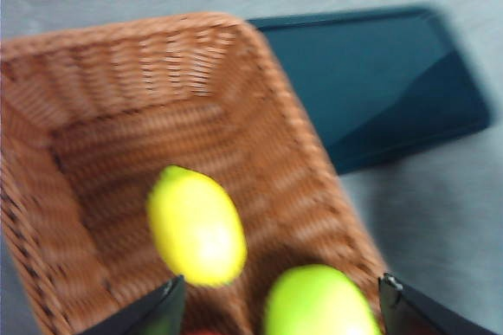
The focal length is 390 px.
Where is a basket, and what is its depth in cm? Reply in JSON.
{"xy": [105, 139], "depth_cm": 28.8}
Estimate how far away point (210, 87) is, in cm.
32.2
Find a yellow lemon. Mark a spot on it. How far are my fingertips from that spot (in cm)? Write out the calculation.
Where the fingertips would meet: at (283, 287), depth ≈ 13.3 cm
Yellow lemon: at (196, 227), depth ≈ 23.6 cm
Ahead = object depth - fingertip depth = 23.6 - 13.3 = 10.3 cm
Right of the fingertips ≈ -5.2 cm
Down from the fingertips ≈ -1.5 cm
Distance = √(ahead² + right² + down²) = √(10.3² + (-5.2)² + (-1.5)²) = 11.6 cm
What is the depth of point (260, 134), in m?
0.303
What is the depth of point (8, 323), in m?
0.245
